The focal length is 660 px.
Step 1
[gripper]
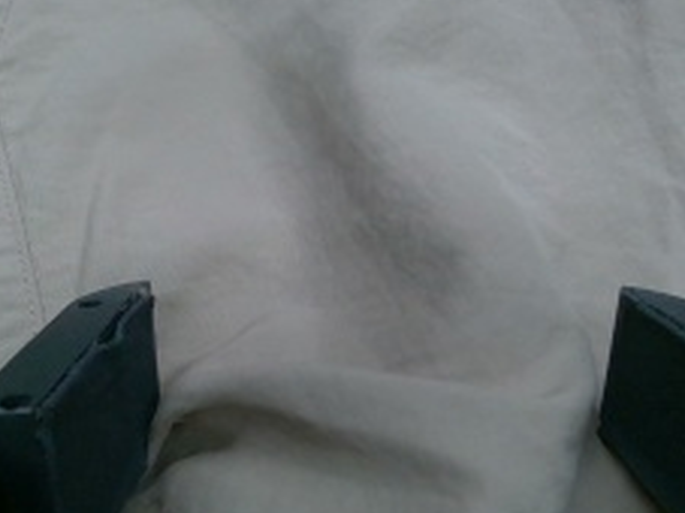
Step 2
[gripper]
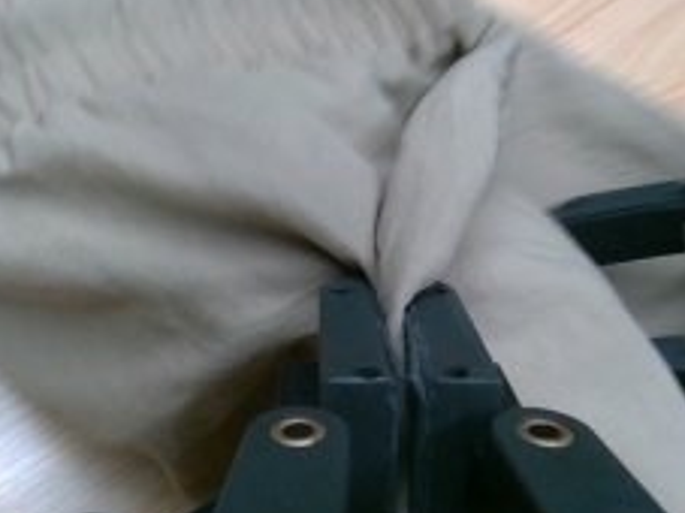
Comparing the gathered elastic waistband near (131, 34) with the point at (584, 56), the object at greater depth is the point at (584, 56).
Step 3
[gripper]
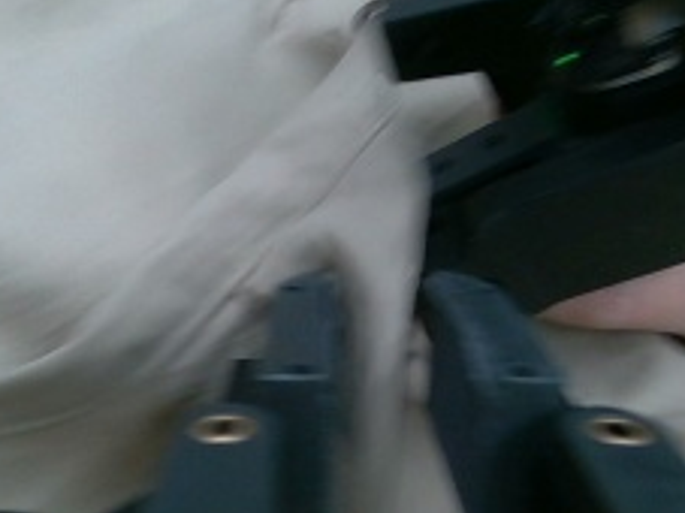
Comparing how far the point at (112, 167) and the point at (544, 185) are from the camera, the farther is the point at (112, 167).
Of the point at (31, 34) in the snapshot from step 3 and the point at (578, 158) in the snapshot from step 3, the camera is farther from the point at (31, 34) in the snapshot from step 3.
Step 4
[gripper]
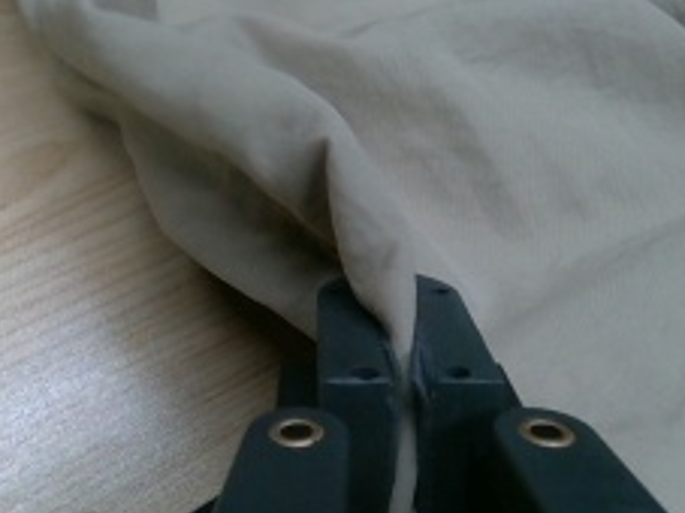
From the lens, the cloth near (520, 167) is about 7 inches away.
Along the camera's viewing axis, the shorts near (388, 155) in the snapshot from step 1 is 5 inches out.
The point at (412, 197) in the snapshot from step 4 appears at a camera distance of 6 inches.
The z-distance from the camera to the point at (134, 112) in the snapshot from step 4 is 6 inches.
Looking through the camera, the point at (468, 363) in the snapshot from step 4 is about 3 inches away.
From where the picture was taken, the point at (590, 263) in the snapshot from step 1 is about 5 inches away.
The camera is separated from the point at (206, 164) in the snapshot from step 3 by 7 inches.
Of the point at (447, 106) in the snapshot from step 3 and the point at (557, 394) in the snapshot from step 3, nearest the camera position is the point at (557, 394) in the snapshot from step 3.
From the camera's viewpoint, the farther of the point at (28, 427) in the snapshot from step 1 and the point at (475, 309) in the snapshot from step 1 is the point at (475, 309) in the snapshot from step 1.
